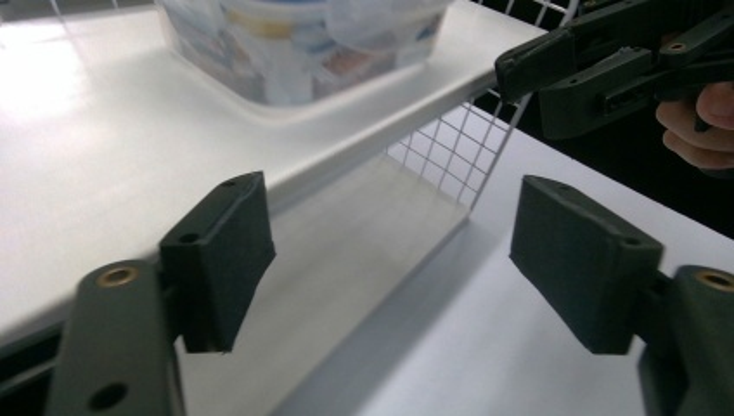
1. Estimate the distance between the camera and the spot at (96, 292). In millimetres, please.
The range from the camera to the spot at (96, 292) is 63mm.
2. Estimate the camera's range to the spot at (611, 193). In millimetres, please.
The spot at (611, 193) is at a depth of 490mm.
3. Find the distance between the spot at (198, 97) and the camera. In millimetres, please.
The depth of the spot at (198, 97) is 177mm.
4. What is the true 3D distance from the spot at (611, 193) to the spot at (383, 75) (millimetres)?
A straight line from the spot at (611, 193) to the spot at (383, 75) would be 433mm long.
5. Compared with the spot at (111, 248), is the spot at (383, 75) farther from the camera?
yes
6. What distance separates the spot at (300, 177) from the spot at (111, 248) (millimetres)?
Going straight from the spot at (300, 177) to the spot at (111, 248) covers 63mm.
7. More than 100mm between the camera and the spot at (300, 177)?
yes
8. please estimate depth for the spot at (544, 233)
In millimetres, please.
The estimated depth of the spot at (544, 233) from the camera is 94mm.
